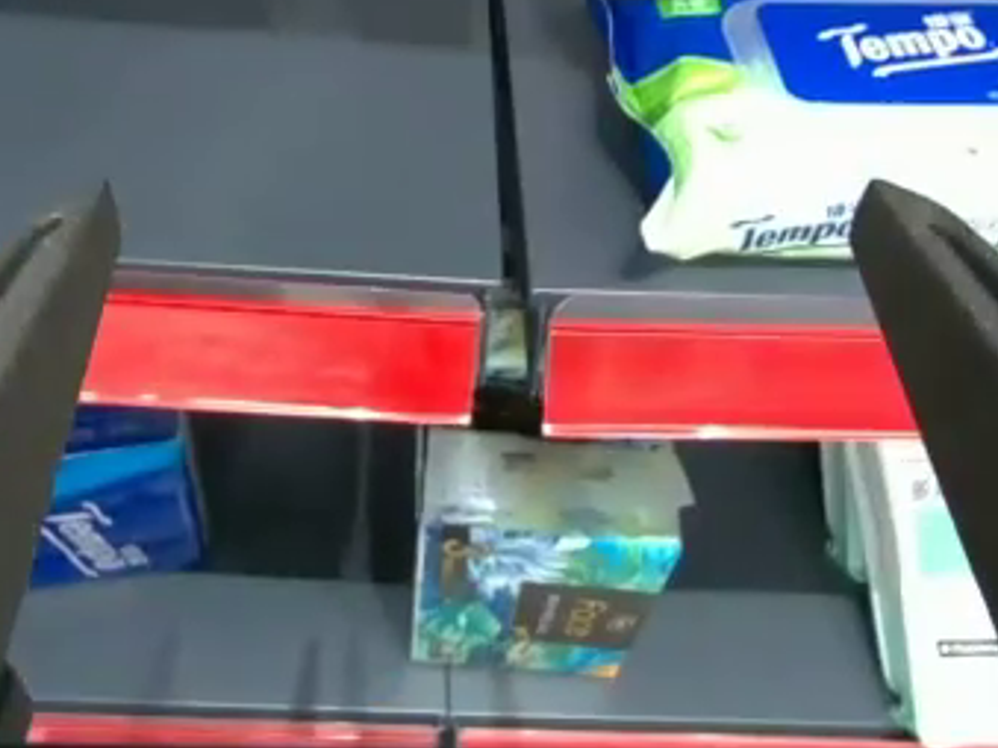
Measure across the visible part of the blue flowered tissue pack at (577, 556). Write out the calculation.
Actual size ≈ 12.7 cm
Edge pixels: (418, 545), (676, 564)
Apparent size = √((676 − 418)² + (564 − 545)²) = 259 px
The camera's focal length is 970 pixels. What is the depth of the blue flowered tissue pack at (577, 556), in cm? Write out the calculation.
Depth = focal length × actual size ÷ apparent size = 970 × 12.7 ÷ 259 = 47.6 cm
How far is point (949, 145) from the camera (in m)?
0.282
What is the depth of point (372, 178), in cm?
32.8
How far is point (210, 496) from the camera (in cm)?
68.4
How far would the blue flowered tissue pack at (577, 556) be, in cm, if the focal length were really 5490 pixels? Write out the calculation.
Depth = focal length × actual size ÷ apparent size = 5490 × 12.7 ÷ 259 = 269.2 cm
